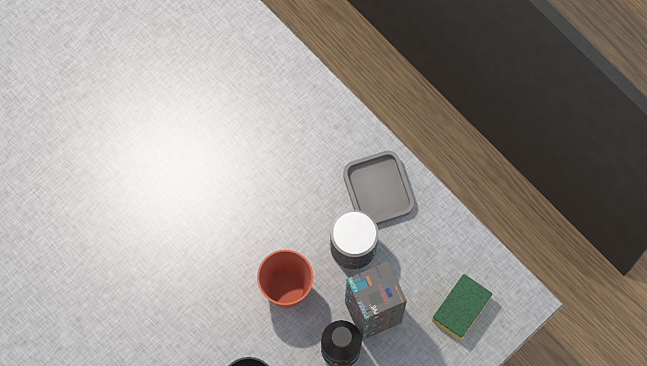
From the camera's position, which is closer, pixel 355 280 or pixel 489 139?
pixel 355 280

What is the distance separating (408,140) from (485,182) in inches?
6.76

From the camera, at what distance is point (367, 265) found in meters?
3.383

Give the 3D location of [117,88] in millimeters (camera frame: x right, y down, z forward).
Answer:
(-333, -152, 3447)

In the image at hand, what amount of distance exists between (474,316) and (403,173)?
0.257 m

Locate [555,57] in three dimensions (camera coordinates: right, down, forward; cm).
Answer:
(37.4, -20.3, 344.0)

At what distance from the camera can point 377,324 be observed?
3.260 metres

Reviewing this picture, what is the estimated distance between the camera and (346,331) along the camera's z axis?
3.231 m

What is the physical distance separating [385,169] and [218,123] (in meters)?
0.280

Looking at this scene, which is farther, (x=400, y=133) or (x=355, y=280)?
(x=400, y=133)

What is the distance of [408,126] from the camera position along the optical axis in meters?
4.182

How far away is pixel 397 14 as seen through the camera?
13.190 feet

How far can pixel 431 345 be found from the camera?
335.4cm

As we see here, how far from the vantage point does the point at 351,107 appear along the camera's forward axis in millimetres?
3441

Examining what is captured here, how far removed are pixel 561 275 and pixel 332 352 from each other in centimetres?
97.3

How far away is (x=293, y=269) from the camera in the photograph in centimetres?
335.6
